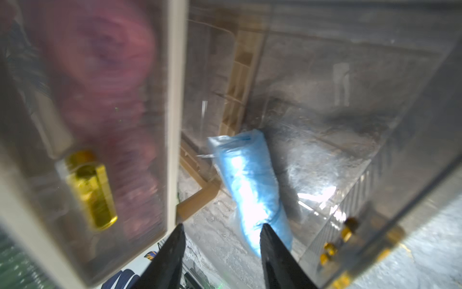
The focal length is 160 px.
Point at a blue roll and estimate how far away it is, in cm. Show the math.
Position in the image: (241, 154)
Opposite edges: (233, 199), (278, 184)
Span in the image = sqrt((278 - 233)**2 + (199 - 184)**2) = 47 px
Physical span ~ 3.8 cm
Distance = focal length * physical span / span in the image = 160 * 3.8 / 47 = 12.9 cm
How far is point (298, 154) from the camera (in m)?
0.137
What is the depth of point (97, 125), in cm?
8.3
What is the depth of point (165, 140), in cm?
11.1
